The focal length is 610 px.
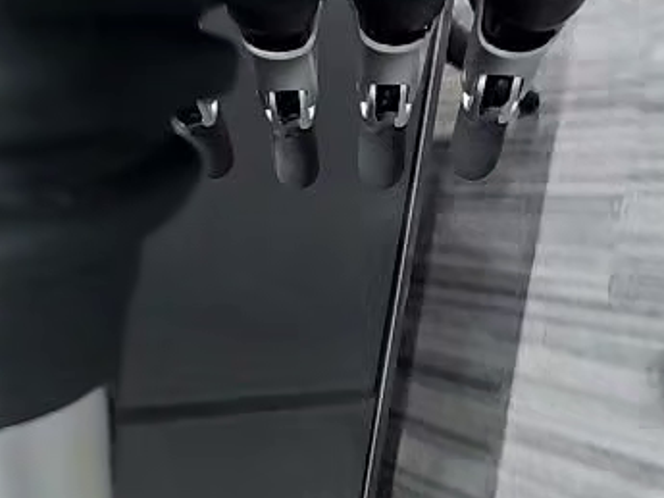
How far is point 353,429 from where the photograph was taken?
0.494 meters

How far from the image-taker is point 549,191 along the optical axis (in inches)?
27.72

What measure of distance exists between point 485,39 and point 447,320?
65.5 centimetres

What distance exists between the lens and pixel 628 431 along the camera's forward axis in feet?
1.980

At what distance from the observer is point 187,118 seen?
150 millimetres

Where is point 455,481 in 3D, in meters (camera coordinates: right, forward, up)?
(0.151, 0.724, -0.287)

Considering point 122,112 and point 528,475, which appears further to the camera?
point 528,475

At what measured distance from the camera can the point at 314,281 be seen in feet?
1.464

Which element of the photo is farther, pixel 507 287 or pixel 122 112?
pixel 507 287

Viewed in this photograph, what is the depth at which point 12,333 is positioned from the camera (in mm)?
61

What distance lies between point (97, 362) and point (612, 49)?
0.732 meters

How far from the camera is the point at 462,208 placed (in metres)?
0.779

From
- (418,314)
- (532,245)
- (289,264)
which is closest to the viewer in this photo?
(289,264)

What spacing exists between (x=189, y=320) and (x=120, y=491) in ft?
0.355

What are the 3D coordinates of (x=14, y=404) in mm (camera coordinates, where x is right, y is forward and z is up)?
(-34, 63, -17)

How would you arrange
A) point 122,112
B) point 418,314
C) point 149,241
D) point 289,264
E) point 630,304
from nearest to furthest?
point 122,112, point 149,241, point 289,264, point 630,304, point 418,314

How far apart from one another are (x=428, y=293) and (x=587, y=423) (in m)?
0.252

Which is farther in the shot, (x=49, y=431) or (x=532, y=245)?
(x=532, y=245)

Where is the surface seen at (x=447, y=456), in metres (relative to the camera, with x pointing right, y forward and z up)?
(0.143, 0.735, -0.260)

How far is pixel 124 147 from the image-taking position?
0.065 meters

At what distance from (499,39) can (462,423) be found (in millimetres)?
660

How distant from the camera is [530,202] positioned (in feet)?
2.353

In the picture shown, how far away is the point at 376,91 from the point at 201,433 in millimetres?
289
